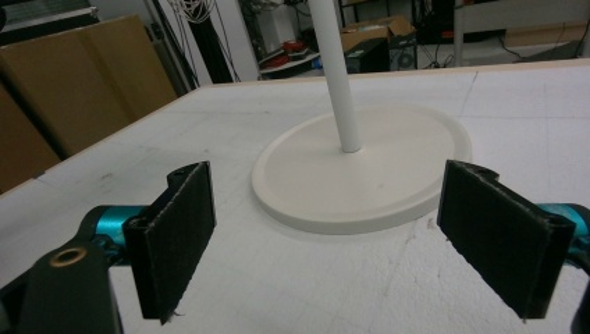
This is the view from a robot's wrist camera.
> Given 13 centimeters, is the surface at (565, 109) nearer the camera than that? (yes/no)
No.
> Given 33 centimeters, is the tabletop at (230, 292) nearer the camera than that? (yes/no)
Yes.
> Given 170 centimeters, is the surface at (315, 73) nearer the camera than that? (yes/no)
No.
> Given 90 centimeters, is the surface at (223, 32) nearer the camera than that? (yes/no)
No.
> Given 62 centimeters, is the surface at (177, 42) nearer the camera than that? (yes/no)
No.
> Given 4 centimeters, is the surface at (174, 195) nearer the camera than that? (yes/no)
No.
